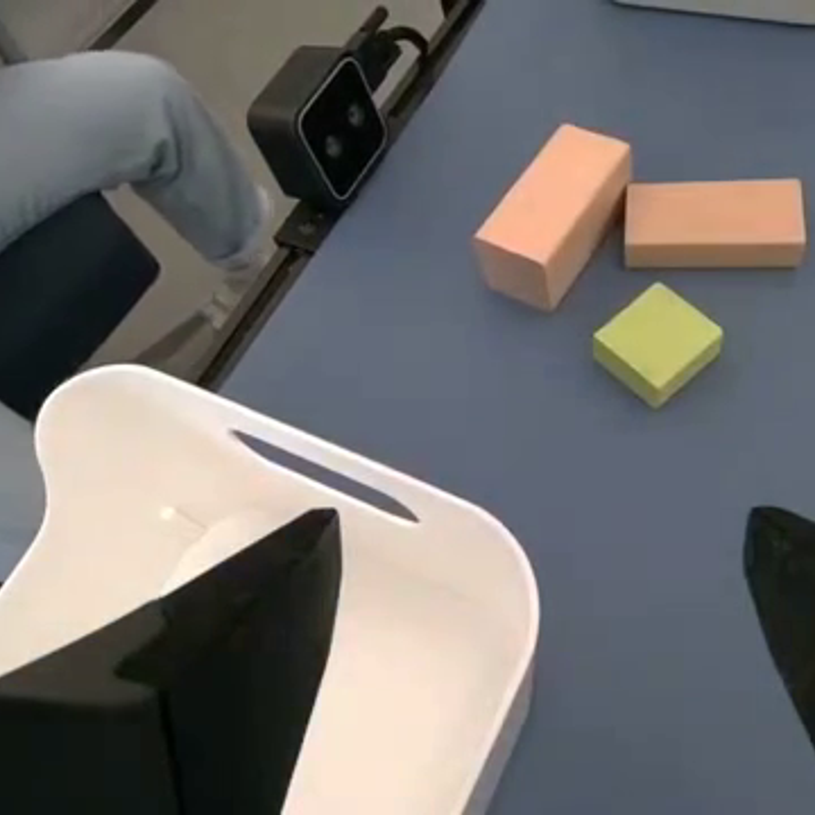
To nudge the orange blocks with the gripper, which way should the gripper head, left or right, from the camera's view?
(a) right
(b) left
(a)

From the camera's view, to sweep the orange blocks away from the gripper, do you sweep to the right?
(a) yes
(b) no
(a)

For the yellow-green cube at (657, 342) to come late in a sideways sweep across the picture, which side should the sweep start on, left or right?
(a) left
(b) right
(a)

